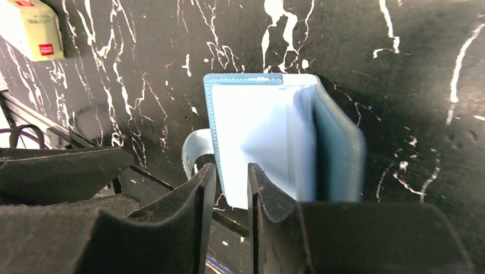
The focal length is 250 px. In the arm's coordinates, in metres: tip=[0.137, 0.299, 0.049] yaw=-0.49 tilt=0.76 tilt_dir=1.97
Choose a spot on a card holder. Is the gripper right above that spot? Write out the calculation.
Card holder: at (282, 128)
Going straight down, the gripper lands at: (252, 153)
Gap right in the picture ≈ 0.020 m
Gap up in the picture ≈ 0.023 m
Picture right, in the arm's axes = (cos(yaw), sin(yaw)) = (cos(-0.49), sin(-0.49)) = (0.882, -0.471)
Picture up, in the arm's axes = (-sin(yaw), cos(yaw)) = (0.471, 0.882)
Move = gap right * picture right + gap up * picture up = 0.020 * (0.882, -0.471) + 0.023 * (0.471, 0.882) = (0.028, 0.011) m
Target = tip + move = (0.137, 0.299) + (0.028, 0.011) = (0.165, 0.310) m
Distance to move = sqrt(0.028^2 + 0.011^2) = 0.030 m
Lined up (within 0.02 m)? 0.030 >= 0.02, so no
